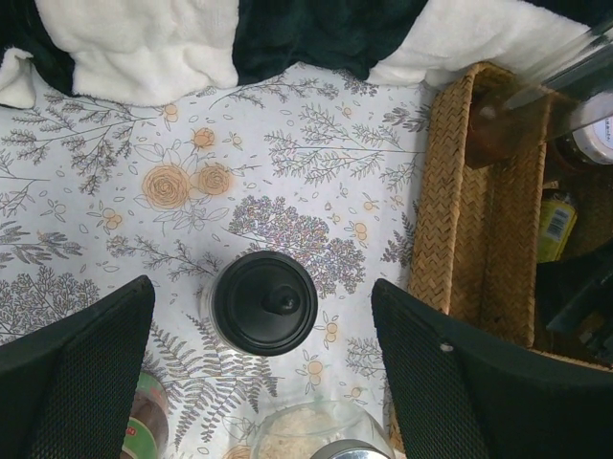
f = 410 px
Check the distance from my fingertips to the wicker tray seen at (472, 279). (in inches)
About 12.5 in
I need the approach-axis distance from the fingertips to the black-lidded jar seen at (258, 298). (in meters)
About 0.041 m
